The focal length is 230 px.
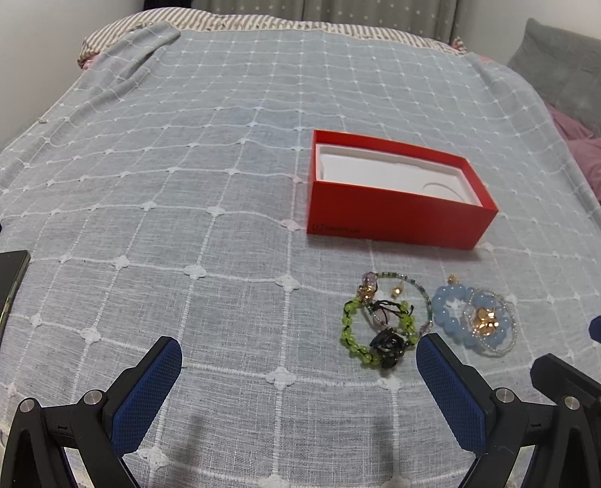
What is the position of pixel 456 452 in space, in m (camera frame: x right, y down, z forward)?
(0.100, 0.130, 0.121)

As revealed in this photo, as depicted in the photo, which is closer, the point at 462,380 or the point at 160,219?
the point at 462,380

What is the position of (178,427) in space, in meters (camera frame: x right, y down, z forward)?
(-0.073, 0.104, 0.128)

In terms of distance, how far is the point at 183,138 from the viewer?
35.6 cm

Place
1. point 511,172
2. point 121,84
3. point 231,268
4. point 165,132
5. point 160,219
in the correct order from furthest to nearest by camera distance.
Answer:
point 121,84, point 511,172, point 165,132, point 160,219, point 231,268

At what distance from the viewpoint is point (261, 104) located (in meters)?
0.458

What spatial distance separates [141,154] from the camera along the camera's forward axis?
12.74 inches

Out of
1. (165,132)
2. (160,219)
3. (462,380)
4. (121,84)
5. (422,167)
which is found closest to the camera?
(462,380)

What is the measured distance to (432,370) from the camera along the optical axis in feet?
0.301

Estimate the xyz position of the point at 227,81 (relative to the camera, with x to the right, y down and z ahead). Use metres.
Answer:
(-0.185, -0.429, 0.583)

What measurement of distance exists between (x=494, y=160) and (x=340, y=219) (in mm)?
422

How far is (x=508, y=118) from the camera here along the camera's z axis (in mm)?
536

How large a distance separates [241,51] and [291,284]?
80.8 cm

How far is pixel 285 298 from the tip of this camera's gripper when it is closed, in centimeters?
6.7

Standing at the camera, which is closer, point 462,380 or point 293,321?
point 462,380

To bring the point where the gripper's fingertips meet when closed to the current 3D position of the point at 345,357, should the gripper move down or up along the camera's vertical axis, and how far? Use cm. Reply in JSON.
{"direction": "down", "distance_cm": 3.5}

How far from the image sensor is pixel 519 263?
0.242 metres

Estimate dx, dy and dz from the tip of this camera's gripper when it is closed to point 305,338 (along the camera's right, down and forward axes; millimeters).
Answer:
(3, 23, 47)

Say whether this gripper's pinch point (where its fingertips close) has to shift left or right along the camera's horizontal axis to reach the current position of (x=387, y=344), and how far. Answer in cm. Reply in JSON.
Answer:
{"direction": "right", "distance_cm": 5.6}

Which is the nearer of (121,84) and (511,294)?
(511,294)

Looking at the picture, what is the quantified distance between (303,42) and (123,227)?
2.607ft

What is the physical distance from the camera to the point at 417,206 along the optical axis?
0.709 feet

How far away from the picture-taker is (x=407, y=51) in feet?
2.198

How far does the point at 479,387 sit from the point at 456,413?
1.2 cm

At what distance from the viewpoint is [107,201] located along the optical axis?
25.4 cm

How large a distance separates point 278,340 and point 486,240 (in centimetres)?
25.2

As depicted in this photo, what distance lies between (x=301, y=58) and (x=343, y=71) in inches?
5.25
